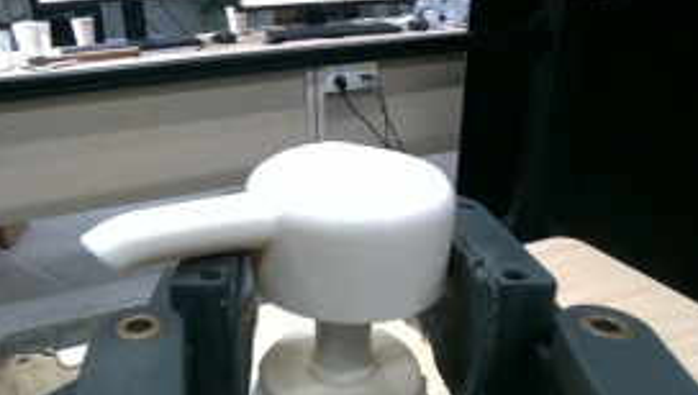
**If you stretched a string from the spot at pixel (170, 334) straight to the spot at pixel (119, 388), how long would it be (cm)?**
1

**If you stretched a string from the spot at pixel (622, 206) straight to the spot at pixel (468, 52), how long would it be (cm)?**
52

**If you stretched a string from the spot at pixel (486, 129) straight to the spot at pixel (632, 203), how long would it be (cm)?**
38

**Depth order question: does the spot at pixel (170, 334) come after the spot at pixel (468, 52) going away from the camera? Yes or no?**
no

**Which is farther away in this picture, the spot at pixel (486, 129) or the spot at pixel (14, 234)?**
spot at pixel (14, 234)

**Tell me how far into the scene the spot at pixel (632, 203) sits, measured from the camera. Report lengths in cm.**
137

**Looking at this photo, what's the depth of the spot at pixel (622, 206) (cm)?**
140

